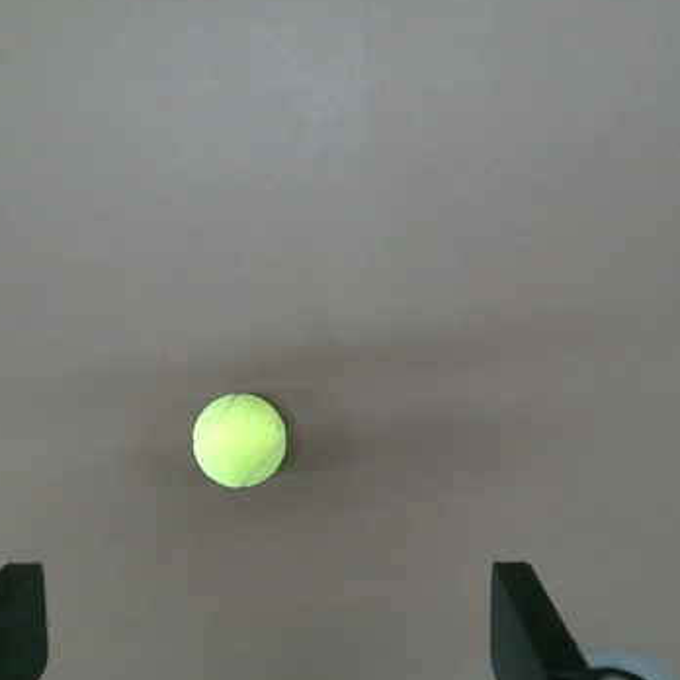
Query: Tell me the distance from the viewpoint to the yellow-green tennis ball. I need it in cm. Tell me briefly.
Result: 51 centimetres or so.
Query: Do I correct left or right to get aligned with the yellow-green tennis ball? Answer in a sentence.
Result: That's left.
